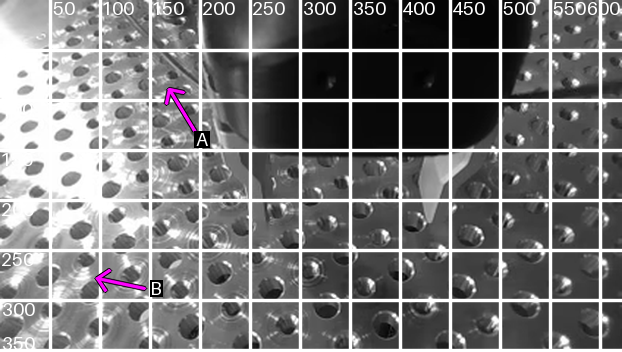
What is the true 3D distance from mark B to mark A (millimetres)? 97 mm.
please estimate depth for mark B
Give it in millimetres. 162 mm.
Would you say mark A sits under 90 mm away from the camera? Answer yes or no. No.
